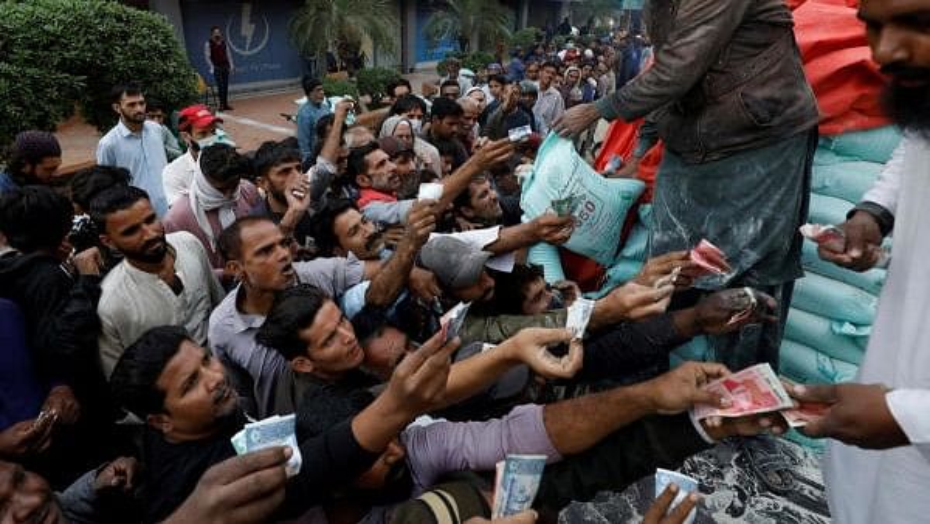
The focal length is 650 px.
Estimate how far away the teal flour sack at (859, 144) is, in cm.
295.5
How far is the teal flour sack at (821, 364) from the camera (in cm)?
306.4
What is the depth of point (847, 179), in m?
3.02
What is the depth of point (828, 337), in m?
3.02
